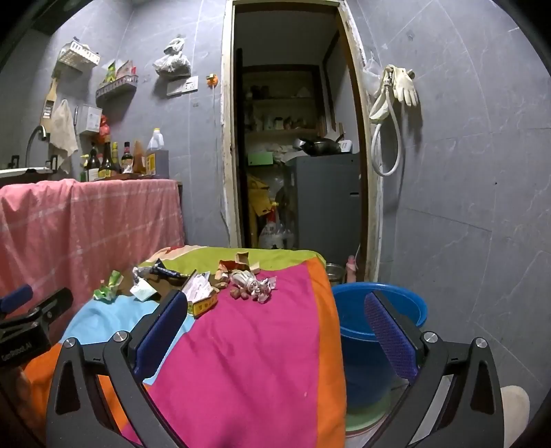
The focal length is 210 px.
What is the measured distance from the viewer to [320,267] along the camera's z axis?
394 mm

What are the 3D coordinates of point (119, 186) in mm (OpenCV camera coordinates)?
(-412, -114, 449)

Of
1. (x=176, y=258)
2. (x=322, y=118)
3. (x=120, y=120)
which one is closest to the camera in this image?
(x=176, y=258)

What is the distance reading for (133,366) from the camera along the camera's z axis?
52mm

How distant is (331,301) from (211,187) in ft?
2.543

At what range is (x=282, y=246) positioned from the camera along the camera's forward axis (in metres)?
1.855

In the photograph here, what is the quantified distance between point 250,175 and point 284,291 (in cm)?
166.1

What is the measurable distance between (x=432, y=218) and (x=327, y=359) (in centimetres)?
75.1

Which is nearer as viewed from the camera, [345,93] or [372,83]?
[372,83]

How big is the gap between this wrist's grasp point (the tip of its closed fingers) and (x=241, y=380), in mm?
131

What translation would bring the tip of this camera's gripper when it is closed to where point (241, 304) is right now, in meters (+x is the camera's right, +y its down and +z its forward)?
(-0.051, 0.081, 0.190)

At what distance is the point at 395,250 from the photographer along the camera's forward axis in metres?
0.969

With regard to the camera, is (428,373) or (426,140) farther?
(426,140)

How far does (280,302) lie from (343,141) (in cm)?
153.8

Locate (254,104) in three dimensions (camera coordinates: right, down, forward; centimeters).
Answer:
(-20.4, -133.7, 197.2)

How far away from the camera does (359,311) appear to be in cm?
53.5

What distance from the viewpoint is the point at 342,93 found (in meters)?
1.506

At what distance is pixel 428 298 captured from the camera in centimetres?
68.0

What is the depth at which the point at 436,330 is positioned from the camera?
23.23 inches

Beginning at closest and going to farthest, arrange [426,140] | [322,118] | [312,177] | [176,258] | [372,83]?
[176,258] → [426,140] → [372,83] → [312,177] → [322,118]

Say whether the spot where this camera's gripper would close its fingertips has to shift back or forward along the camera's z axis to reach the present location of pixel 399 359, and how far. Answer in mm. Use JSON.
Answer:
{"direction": "back", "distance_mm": 67}

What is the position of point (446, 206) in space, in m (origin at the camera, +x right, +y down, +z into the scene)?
(0.631, -0.084, 0.580)

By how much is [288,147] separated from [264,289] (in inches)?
79.09

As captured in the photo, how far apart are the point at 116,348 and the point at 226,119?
996 millimetres

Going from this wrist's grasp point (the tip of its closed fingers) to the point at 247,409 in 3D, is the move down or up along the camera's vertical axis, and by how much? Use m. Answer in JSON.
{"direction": "down", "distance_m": 0.125}

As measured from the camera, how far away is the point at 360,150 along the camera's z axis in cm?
101.0
